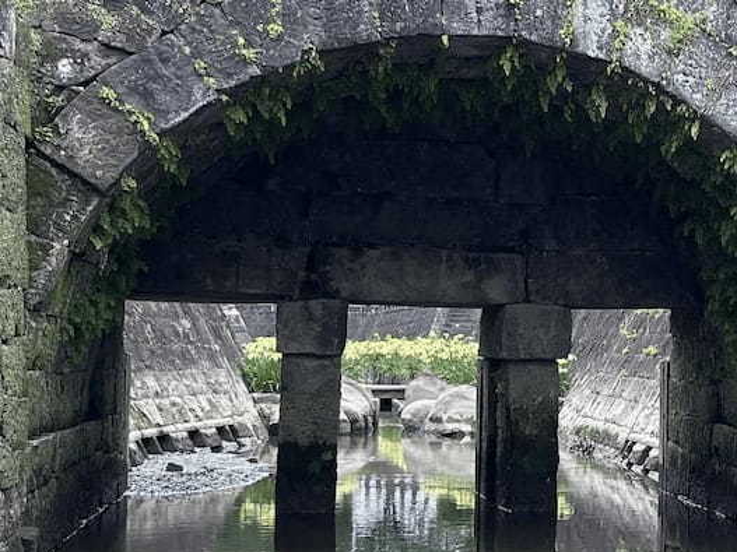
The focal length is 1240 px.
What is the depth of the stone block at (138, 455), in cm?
1390.6
